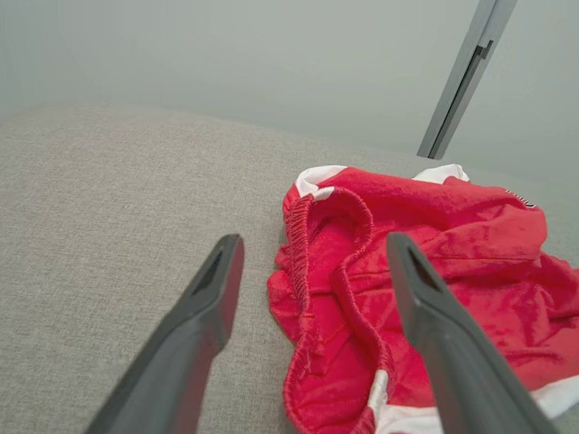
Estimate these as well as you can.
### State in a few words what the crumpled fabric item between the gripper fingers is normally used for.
Wearing as clothing

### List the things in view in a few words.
Garment, grey fabric-like surface, gripper fingers, pale wall, metal strip

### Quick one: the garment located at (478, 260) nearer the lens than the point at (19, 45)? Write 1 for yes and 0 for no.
1

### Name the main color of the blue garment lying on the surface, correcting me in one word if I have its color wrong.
Red

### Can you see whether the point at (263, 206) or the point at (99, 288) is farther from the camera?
point at (263, 206)

